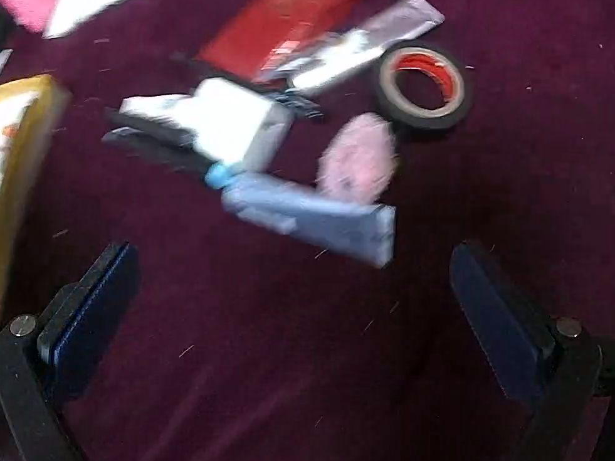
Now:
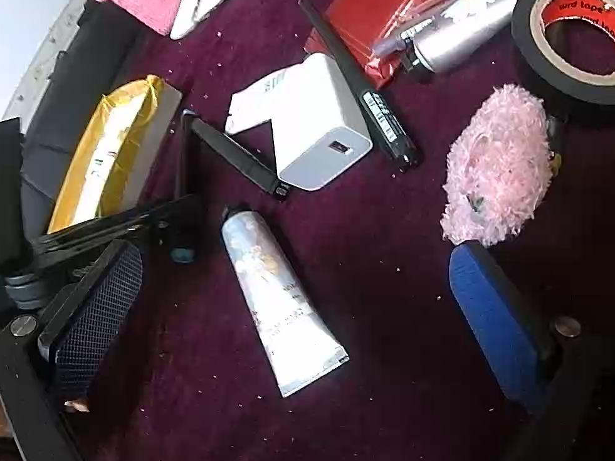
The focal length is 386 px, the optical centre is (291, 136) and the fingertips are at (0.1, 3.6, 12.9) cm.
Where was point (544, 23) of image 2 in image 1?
[393, 72]
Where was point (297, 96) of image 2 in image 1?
[219, 112]
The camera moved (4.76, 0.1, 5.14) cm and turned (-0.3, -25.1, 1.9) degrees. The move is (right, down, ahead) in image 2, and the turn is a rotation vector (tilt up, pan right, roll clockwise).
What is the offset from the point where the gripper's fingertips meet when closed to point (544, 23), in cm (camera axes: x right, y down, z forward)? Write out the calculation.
Same point in image 1: (393, 72)
Lens distortion: too large to triangulate
Depth by eye ≈ 11.5 cm
Right of the camera ≈ 9.3 cm
Down from the camera ≈ -4.2 cm
From the fingertips = (right, down, depth) − fingertips = (9.3, -4.2, 11.5) − (0.1, 3.6, 12.9) = (9.2, -7.8, -1.4) cm
Between the fingers? no
